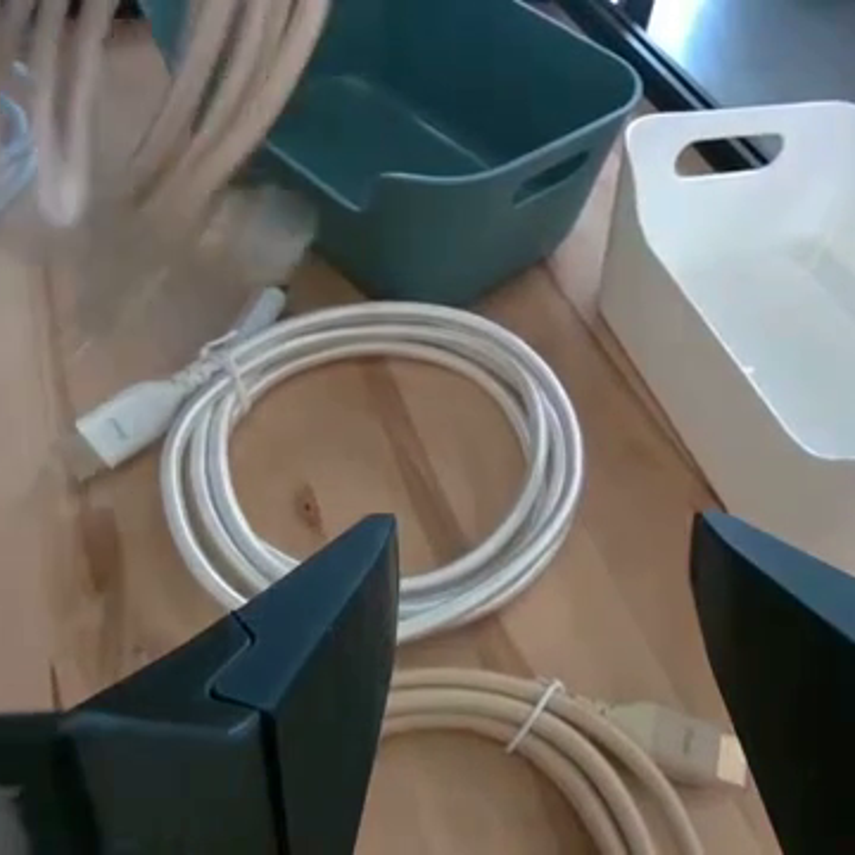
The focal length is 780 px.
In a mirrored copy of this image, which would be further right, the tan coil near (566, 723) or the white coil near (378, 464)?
The white coil

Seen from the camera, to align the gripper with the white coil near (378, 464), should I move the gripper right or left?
Left

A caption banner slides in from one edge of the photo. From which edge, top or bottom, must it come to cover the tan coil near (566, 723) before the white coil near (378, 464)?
Bottom

